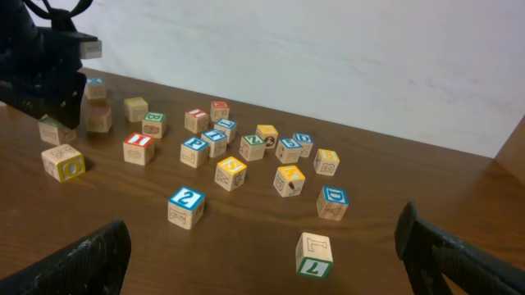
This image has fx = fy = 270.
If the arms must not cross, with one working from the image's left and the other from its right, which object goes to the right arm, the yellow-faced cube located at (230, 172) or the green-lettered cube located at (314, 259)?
The green-lettered cube
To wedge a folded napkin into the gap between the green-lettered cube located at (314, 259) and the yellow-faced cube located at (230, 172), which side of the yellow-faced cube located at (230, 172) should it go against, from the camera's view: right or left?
Right
